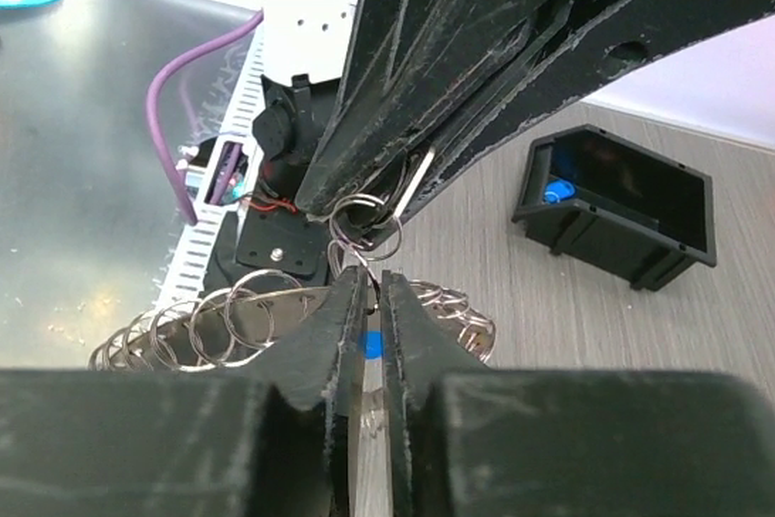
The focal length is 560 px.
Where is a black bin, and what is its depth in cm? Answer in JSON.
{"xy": [581, 182], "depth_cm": 61.6}
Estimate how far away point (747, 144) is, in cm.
76.7
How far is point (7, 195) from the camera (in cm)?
45.9
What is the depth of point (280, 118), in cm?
40.8
